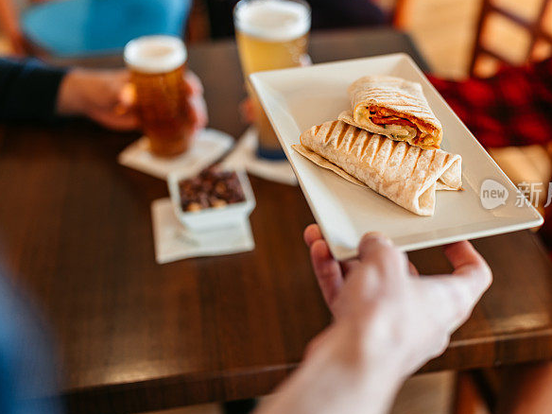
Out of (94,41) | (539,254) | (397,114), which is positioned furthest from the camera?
(94,41)

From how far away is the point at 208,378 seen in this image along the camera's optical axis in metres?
0.66

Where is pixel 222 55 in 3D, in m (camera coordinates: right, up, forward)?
(-0.12, 0.34, 1.27)

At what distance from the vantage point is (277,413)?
16.4 inches

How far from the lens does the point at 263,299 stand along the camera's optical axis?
74cm

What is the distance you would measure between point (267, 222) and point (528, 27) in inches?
38.6

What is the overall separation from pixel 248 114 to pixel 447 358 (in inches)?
23.1

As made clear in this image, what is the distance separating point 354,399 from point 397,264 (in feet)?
0.38

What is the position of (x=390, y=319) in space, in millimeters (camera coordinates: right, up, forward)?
(93, -91, 455)

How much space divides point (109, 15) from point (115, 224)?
4.77 feet

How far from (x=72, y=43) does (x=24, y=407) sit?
165 centimetres

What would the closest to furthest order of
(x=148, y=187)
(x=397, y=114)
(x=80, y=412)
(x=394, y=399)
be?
(x=397, y=114) < (x=80, y=412) < (x=148, y=187) < (x=394, y=399)

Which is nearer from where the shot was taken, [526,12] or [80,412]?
[80,412]

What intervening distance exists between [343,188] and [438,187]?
0.29ft

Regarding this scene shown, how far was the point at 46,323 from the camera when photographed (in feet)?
2.36

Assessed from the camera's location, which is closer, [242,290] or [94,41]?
[242,290]

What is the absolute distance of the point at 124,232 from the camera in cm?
84

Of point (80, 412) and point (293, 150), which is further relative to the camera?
point (80, 412)

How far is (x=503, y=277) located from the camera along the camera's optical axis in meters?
0.75

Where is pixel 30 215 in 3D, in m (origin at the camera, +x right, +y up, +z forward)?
(-0.37, -0.01, 0.88)

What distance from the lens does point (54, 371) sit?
67 cm

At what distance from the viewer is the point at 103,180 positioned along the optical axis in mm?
942

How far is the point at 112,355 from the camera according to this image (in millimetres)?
682
